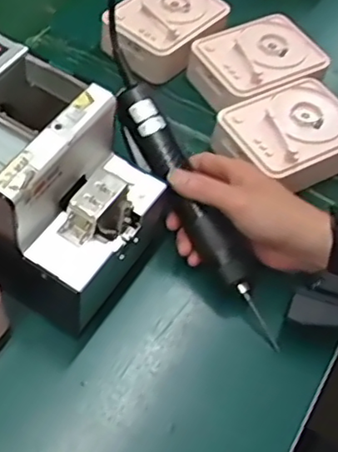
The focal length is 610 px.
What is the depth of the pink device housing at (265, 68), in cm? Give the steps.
Endpoints: (190, 82), (316, 43)
Physical size ≈ 14.2 cm
Apparent size = √((316 − 190)² + (82 − 43)²) = 132 px
Depth = focal length × physical size ÷ apparent size = 610 × 14.2 ÷ 132 = 65.6 cm
